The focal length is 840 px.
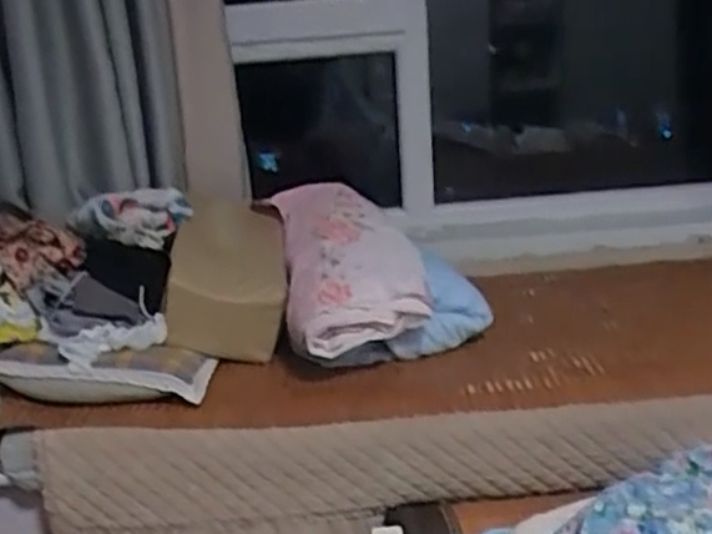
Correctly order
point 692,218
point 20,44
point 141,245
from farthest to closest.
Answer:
point 692,218 → point 20,44 → point 141,245

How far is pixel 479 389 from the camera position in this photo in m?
1.368

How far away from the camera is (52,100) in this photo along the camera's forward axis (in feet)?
5.765

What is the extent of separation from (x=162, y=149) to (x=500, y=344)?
89.4cm

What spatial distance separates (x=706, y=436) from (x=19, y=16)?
5.012 feet

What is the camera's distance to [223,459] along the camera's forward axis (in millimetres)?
1310

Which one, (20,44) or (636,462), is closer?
(636,462)

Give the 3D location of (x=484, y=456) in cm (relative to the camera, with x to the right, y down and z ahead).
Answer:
(20.0, 29.5, 131.4)

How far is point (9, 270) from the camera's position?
1445mm

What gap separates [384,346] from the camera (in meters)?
1.461

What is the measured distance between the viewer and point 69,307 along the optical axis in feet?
4.726

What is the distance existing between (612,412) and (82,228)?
3.194 ft

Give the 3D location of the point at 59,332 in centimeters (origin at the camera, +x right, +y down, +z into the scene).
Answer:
(-50.6, 11.2, 142.2)

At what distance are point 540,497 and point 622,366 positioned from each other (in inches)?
10.31

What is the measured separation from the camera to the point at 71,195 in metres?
1.768

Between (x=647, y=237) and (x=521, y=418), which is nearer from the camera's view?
(x=521, y=418)

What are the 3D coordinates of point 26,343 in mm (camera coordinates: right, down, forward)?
(-554, 129, 1403)

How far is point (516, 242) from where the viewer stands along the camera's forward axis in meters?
1.894

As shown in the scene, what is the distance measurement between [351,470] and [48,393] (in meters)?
0.516

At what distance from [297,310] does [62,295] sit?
41.5 centimetres

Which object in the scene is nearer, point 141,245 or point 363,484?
point 363,484

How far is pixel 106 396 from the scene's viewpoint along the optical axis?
1367 millimetres

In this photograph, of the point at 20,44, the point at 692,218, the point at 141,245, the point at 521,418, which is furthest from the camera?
the point at 692,218
